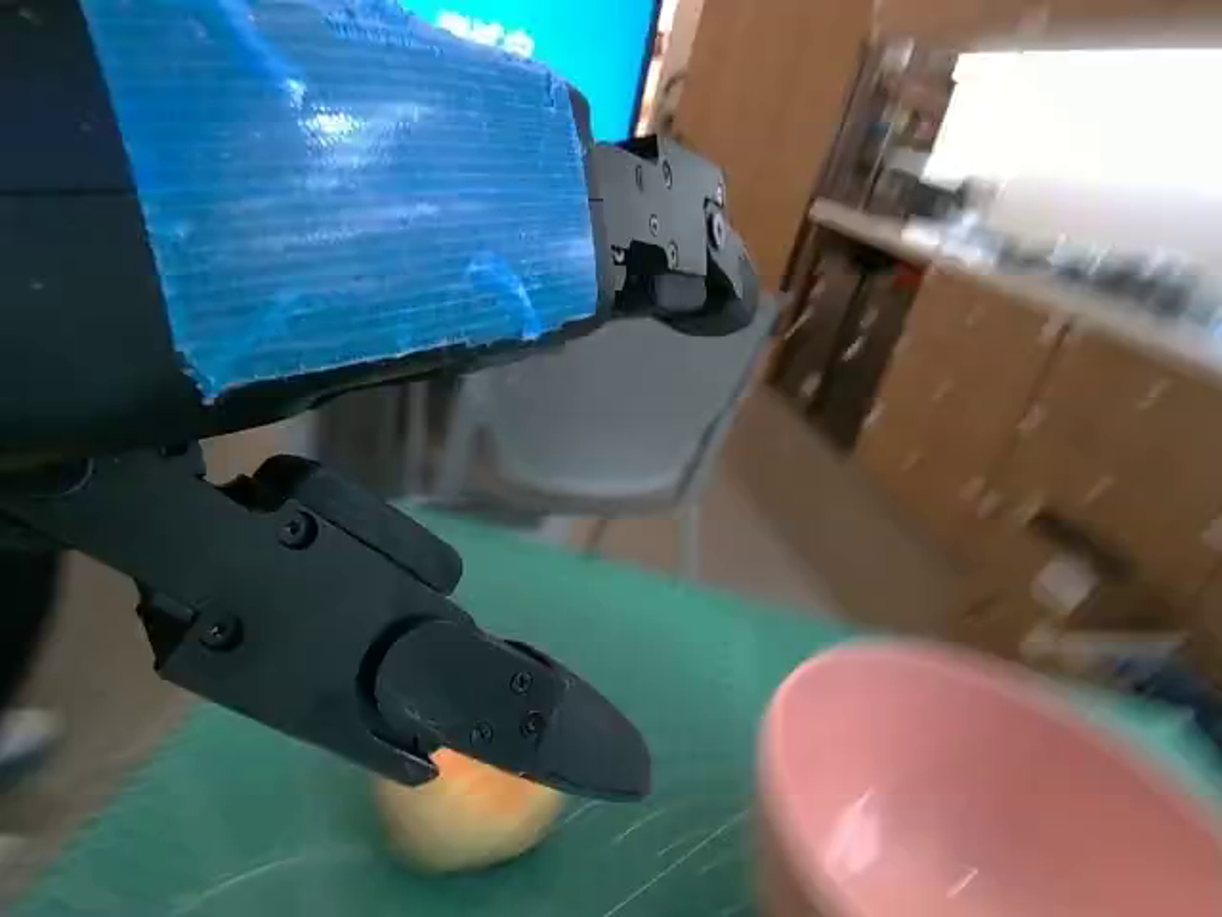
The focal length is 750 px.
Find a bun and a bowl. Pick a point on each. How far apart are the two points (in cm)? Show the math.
Bun: pixel (468, 812), depth: about 28.4 cm
Bowl: pixel (993, 784), depth: about 35.2 cm
Difference in the image plane: about 23.7 cm
Depth difference = 35.2 - 28.4 = 6.8 cm
Total distance = sqrt(difference in the image plane^2 + depth difference^2) = sqrt(23.7^2 + 6.8^2) = 24.7 cm
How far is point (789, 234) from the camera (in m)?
2.74
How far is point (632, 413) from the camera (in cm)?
106.6
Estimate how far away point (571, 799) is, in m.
0.34
